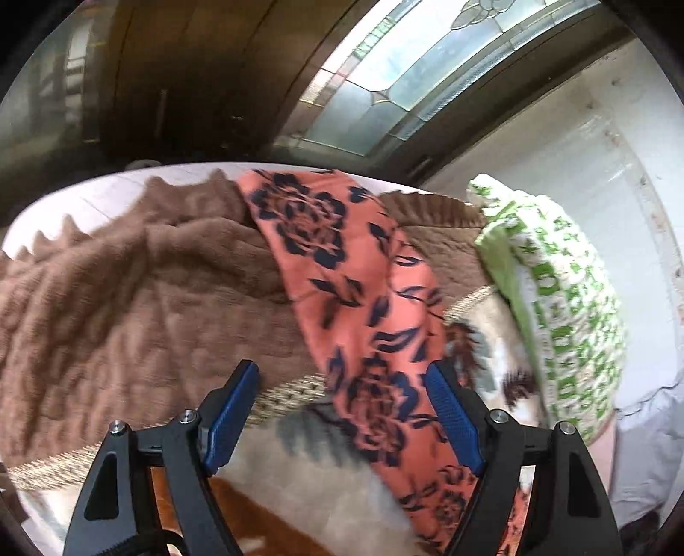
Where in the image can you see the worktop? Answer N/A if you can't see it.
N/A
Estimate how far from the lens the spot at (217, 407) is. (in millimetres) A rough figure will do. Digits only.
75
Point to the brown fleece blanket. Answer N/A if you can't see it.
(128, 278)
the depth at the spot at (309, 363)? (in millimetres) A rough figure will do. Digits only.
141
